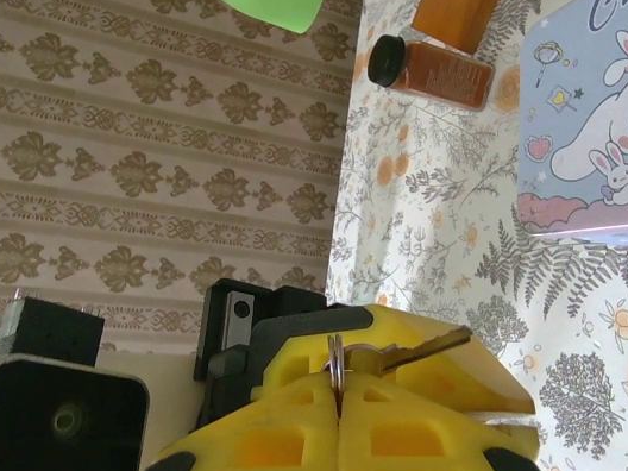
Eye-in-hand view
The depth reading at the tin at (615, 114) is 8.4 inches.
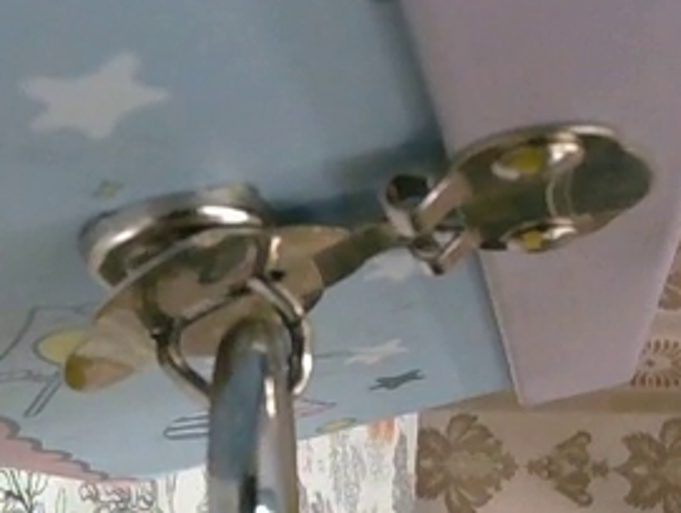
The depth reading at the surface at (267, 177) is 2.6 inches.
